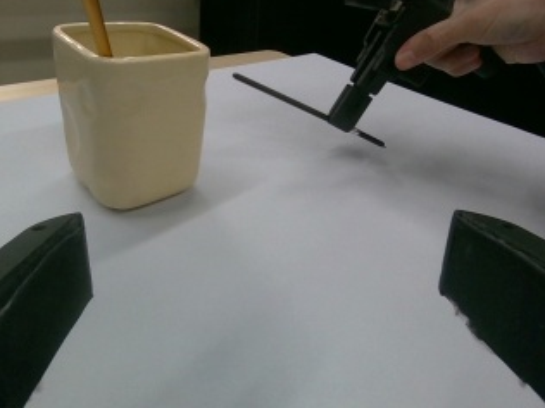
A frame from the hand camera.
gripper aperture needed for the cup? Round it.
10 cm
